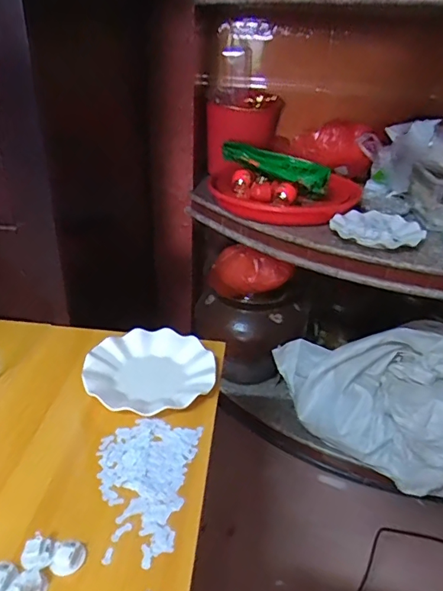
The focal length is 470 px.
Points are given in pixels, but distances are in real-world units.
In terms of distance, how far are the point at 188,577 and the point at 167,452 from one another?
0.152m

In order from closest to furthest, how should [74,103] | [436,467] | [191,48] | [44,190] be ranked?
[44,190] < [436,467] < [191,48] < [74,103]

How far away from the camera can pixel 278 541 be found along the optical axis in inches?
40.38

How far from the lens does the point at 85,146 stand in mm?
1290

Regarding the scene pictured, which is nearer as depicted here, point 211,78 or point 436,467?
point 436,467

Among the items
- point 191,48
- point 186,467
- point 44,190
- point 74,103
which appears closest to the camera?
point 186,467

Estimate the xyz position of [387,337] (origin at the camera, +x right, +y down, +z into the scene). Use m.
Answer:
(0.392, 0.100, 1.114)

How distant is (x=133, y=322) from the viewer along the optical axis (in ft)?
5.092

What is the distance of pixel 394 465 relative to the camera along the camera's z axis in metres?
1.034

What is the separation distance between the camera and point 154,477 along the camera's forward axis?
21.17 inches

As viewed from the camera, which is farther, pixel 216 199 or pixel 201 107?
pixel 201 107

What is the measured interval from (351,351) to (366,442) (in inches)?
8.13

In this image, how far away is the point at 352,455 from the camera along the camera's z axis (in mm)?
1077

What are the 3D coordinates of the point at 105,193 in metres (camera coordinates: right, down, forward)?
(-0.334, -0.293, 1.354)

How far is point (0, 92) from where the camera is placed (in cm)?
63.5

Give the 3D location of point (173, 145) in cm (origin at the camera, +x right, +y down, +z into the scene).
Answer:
(-12.1, -37.7, 118.6)

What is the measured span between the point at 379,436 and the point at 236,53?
1026mm

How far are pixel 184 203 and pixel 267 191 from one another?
288 mm

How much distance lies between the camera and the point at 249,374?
1363mm

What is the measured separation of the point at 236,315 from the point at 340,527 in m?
0.569

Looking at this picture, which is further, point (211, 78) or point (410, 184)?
point (211, 78)

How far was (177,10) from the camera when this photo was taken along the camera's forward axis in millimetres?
1033

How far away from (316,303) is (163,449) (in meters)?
0.945
